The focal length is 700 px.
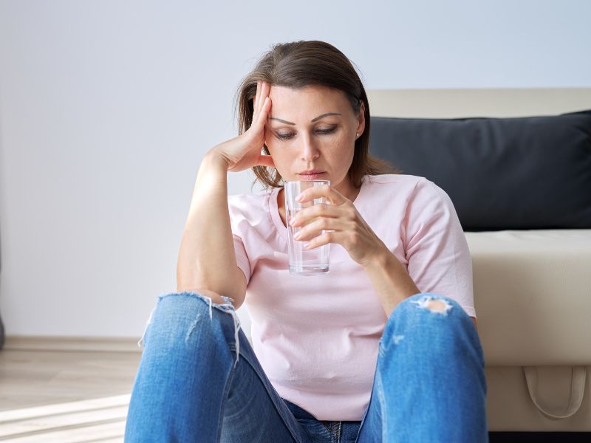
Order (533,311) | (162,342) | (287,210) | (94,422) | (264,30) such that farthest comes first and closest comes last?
(264,30) → (94,422) → (533,311) → (287,210) → (162,342)

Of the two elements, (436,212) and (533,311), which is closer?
(436,212)

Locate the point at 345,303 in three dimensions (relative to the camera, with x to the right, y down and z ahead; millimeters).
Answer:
(87, 143, 1225)

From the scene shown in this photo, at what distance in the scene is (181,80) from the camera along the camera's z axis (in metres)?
2.77

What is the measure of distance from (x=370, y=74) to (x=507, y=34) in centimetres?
52

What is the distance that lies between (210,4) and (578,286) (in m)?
1.80

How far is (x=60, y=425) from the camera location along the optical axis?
203 cm

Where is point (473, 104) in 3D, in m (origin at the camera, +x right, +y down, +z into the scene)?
(0.60, -0.40, 2.39)

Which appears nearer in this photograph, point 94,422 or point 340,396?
point 340,396

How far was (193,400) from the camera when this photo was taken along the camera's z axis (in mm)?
878

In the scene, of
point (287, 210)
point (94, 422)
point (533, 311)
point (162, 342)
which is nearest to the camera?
point (162, 342)

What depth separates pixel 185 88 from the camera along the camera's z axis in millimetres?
2766

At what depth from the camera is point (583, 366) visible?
5.20ft

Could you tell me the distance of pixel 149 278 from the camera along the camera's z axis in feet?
9.32

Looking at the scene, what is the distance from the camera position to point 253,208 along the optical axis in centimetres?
135

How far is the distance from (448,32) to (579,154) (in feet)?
2.65

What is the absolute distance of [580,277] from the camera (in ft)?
5.08

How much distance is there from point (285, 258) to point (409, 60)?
5.23ft

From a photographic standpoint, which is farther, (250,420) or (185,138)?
(185,138)

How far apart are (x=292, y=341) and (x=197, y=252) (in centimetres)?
23

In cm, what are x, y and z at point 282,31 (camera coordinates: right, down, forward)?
(-5, -73, 270)

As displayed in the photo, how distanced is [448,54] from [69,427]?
6.01 ft

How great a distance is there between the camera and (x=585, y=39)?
8.46 feet
